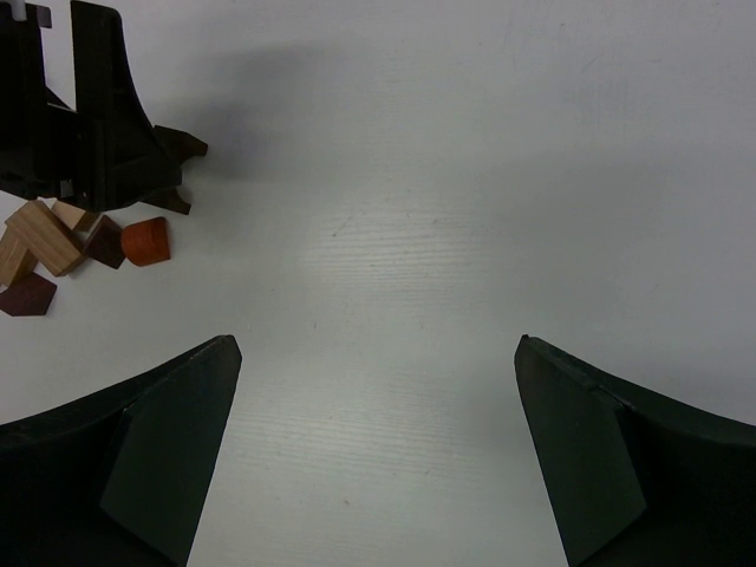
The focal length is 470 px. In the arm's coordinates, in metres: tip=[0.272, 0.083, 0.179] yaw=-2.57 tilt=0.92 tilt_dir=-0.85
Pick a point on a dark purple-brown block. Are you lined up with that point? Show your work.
Dark purple-brown block: at (27, 298)
Spot straight below the gripper: (430, 324)
Offset right in the picture ≈ -0.336 m
Offset up in the picture ≈ 0.023 m
Picture right, in the arm's axes = (cos(yaw), sin(yaw)) = (cos(-2.57), sin(-2.57)) = (-0.841, -0.541)
Picture up, in the arm's axes = (-sin(yaw), cos(yaw)) = (0.541, -0.841)
Move = offset right · picture right + offset up · picture up = -0.336 · (-0.841, -0.541) + 0.023 · (0.541, -0.841) = (0.295, 0.162) m
Target = tip + move = (0.272, 0.083) + (0.295, 0.162) = (0.567, 0.245) m
Distance to move = √(0.295² + 0.162²) = 0.337 m
Lined up (within 0.02 m)? 0.337 ≥ 0.02, so no
